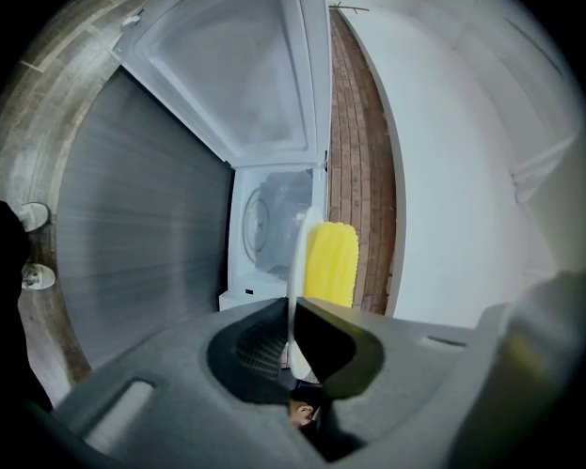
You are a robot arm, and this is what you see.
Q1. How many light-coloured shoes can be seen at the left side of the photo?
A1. Two shoes

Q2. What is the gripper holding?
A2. A thin white object

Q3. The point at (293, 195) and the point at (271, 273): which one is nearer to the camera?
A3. point at (271, 273)

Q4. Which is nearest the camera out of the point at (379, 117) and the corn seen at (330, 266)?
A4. corn seen at (330, 266)

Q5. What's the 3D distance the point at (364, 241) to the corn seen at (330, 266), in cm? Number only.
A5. 69.8

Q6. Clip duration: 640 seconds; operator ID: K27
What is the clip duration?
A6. 640 seconds

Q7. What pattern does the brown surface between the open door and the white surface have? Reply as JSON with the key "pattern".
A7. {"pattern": "wood planks"}

